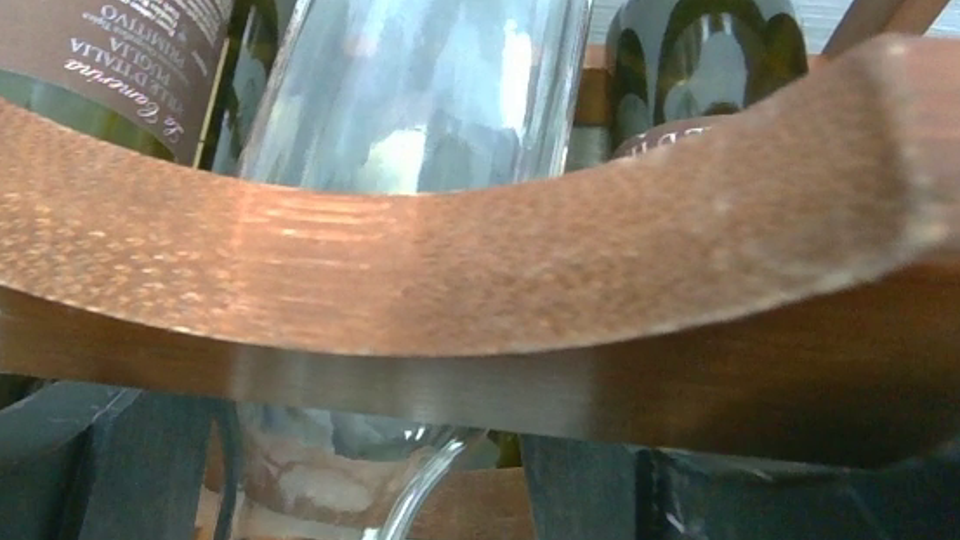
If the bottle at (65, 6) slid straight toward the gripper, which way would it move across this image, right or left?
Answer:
right
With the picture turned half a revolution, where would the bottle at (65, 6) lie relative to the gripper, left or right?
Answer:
right
